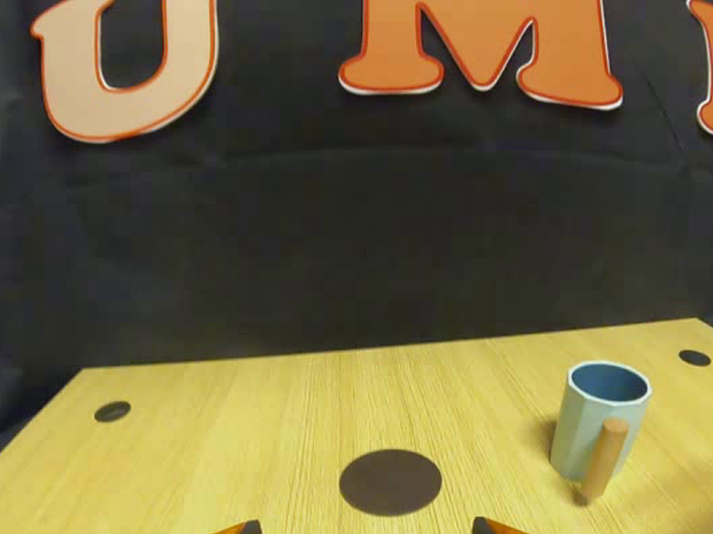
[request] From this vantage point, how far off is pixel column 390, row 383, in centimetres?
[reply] 48.9 centimetres
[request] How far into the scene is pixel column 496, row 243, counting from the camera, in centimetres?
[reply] 54.3 centimetres
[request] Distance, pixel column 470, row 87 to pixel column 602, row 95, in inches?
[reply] 7.6 inches
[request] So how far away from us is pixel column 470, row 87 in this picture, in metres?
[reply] 0.473 metres
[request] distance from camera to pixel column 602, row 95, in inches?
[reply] 18.8 inches
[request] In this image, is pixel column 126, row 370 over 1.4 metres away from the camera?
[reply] No
